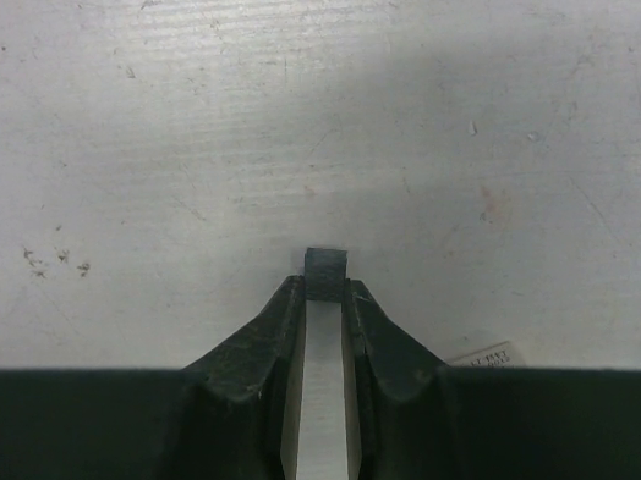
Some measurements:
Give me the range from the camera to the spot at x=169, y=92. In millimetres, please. 137 mm.
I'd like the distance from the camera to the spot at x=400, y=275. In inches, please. 6.0 in.
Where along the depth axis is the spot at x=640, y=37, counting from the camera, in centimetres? 12.3 cm.
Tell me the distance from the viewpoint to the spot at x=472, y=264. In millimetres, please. 148 mm.
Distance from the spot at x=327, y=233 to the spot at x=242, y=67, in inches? 2.1 in.
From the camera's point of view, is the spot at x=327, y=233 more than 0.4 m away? No.
